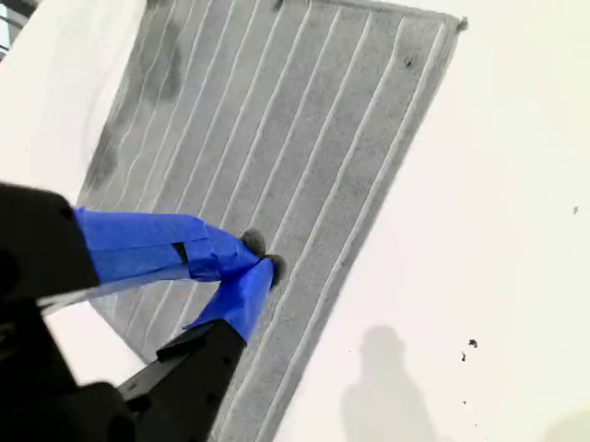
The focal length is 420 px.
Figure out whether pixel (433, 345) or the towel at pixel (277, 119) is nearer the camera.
pixel (433, 345)
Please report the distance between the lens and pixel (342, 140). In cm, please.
22.8
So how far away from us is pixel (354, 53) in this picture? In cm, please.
22.8
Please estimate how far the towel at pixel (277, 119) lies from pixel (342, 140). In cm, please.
4.6
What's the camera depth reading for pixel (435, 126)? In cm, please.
20.6
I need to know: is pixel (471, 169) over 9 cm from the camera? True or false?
True.
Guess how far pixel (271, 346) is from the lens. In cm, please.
24.0
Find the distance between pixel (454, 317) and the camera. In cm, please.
20.2
